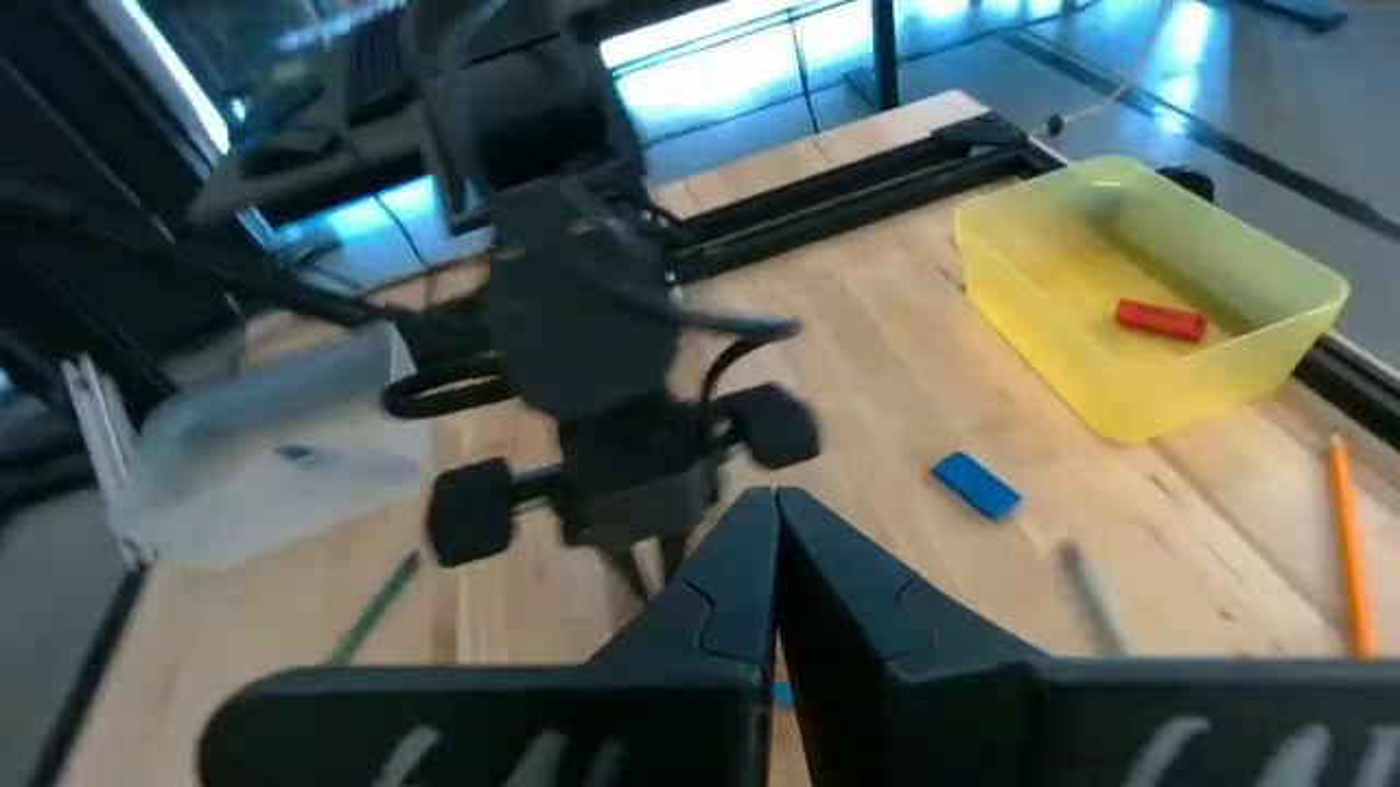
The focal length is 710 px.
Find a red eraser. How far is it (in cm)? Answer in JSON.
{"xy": [1164, 320], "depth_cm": 44.1}
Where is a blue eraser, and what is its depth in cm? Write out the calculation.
Pixel: (970, 479)
Edges: (944, 461), (1008, 510)
Apparent size = √((1008 - 944)² + (510 - 461)²) = 81 px
True size ≈ 4.4 cm
Depth = focal length · true size / apparent size = 710 · 4.4 / 81 = 38.6 cm
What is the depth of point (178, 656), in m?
0.43
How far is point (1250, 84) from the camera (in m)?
2.27
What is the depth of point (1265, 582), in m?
0.33
